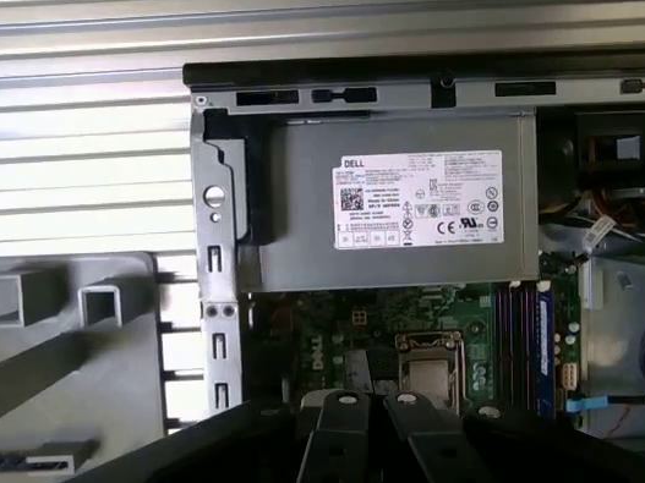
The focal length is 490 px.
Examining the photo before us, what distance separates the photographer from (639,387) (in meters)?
0.38

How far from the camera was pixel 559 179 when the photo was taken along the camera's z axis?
1.211 feet

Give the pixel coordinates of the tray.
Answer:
(129, 418)

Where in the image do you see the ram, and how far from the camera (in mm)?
(546, 356), 343 mm

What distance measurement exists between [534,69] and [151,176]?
0.28 metres

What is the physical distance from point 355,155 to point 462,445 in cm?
14.9

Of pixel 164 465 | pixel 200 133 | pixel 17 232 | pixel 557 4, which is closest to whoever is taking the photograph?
pixel 164 465

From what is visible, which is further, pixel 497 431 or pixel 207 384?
pixel 207 384

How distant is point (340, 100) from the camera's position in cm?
20.9

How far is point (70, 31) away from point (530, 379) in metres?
0.44

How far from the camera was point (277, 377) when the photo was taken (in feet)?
0.79

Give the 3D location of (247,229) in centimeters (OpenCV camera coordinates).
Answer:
(-3.2, -0.5, 21.0)

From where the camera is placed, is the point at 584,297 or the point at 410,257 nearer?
the point at 410,257

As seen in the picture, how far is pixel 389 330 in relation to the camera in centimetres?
36.9

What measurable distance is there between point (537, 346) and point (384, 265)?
195 mm

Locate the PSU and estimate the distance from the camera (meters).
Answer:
(392,203), 0.221 meters

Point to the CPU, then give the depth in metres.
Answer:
(428,371), 0.367 metres

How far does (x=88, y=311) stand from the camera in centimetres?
34.6

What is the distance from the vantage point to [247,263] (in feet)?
0.72

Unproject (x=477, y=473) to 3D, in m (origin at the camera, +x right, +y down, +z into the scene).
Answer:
(0.027, 0.041, 0.085)

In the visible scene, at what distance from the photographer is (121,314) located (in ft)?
1.12
